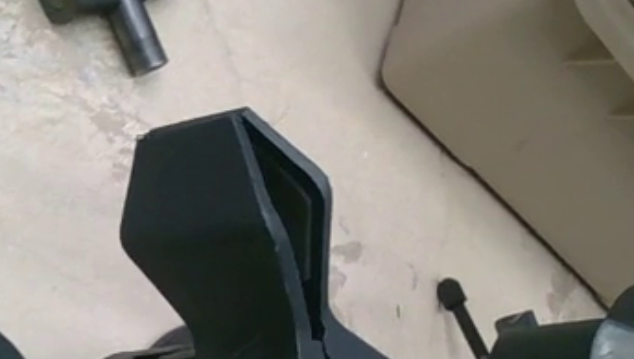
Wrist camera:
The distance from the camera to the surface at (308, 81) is 52.7 centimetres.
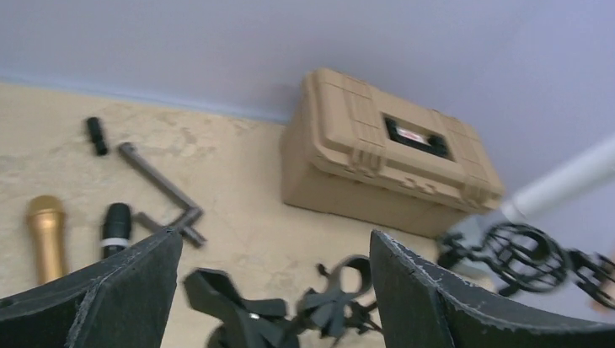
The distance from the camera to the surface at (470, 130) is 84.9 centimetres.
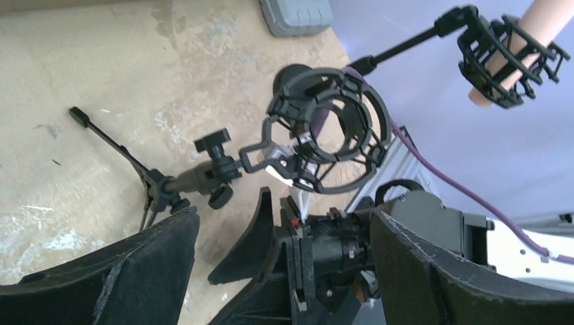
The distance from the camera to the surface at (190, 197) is 40.0 centimetres.
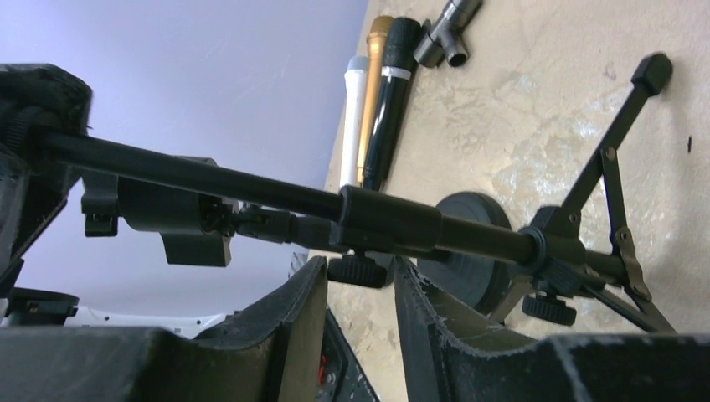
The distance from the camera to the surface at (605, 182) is 17.6 centimetres.
